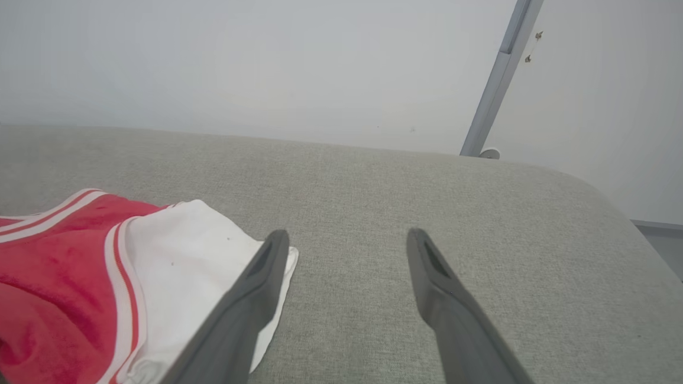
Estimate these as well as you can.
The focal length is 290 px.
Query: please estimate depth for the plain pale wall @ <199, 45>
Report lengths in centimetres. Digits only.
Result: 45.2
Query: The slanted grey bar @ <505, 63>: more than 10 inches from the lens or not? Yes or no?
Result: Yes
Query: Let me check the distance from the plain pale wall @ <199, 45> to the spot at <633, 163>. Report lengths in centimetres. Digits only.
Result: 94.6
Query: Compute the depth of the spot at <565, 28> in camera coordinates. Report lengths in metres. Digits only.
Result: 0.476
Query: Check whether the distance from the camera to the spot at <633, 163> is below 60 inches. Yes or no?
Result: Yes
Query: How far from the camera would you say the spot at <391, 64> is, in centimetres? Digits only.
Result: 47.0
